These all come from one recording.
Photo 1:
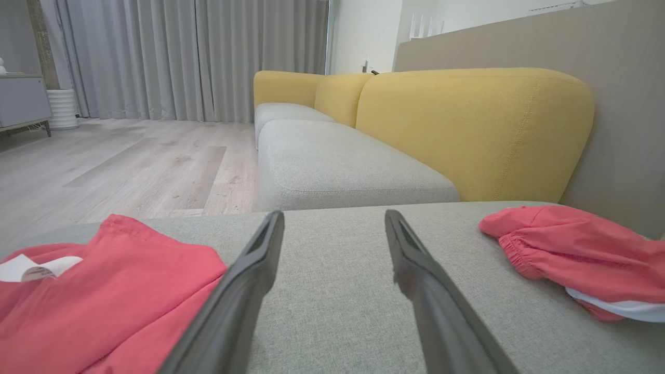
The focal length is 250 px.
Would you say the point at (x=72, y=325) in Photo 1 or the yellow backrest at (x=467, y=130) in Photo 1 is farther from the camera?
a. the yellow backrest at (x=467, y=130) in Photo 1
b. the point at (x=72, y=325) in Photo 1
a
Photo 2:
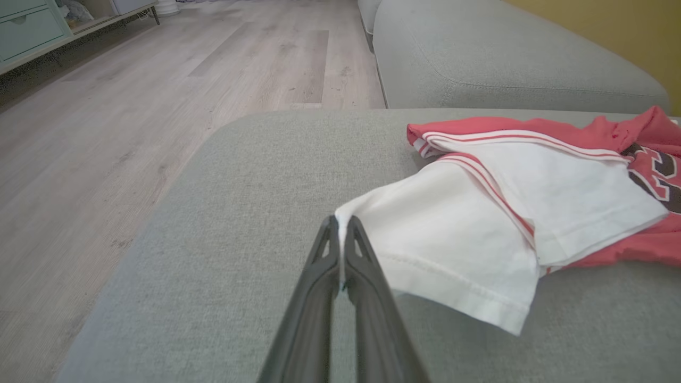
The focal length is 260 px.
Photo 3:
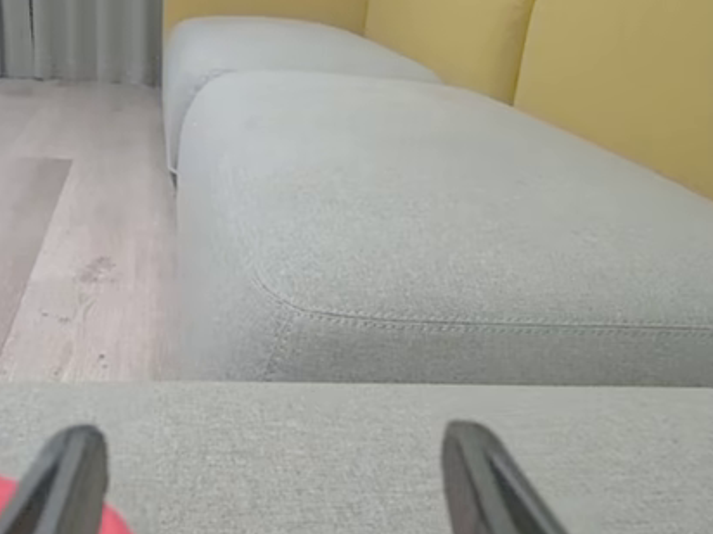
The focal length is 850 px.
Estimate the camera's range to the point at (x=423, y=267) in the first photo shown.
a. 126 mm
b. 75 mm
b
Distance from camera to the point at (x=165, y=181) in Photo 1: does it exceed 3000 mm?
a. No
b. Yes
a
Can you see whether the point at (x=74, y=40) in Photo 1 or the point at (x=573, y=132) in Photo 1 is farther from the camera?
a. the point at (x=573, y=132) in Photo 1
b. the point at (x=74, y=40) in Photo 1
b
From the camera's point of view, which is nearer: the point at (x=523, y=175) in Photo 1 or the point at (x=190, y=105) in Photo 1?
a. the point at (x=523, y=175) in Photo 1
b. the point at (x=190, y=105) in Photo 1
a
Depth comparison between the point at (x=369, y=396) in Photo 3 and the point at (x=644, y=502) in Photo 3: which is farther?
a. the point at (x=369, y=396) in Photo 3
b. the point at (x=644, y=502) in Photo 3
a
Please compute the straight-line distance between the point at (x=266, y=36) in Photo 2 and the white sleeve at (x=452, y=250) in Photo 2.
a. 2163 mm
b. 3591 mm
a
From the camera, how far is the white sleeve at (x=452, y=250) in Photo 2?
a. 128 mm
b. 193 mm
a
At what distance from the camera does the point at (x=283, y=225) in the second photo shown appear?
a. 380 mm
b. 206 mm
b
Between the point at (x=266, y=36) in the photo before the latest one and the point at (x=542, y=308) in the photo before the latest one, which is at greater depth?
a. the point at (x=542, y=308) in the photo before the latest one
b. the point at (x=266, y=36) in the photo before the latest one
b
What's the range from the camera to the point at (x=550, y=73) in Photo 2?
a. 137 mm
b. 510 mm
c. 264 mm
b
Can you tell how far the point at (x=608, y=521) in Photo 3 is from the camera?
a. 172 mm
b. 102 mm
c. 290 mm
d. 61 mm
c
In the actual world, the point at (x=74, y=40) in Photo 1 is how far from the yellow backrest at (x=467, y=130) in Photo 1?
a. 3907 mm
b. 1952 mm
a
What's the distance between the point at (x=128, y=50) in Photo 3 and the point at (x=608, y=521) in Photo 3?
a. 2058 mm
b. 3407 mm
b
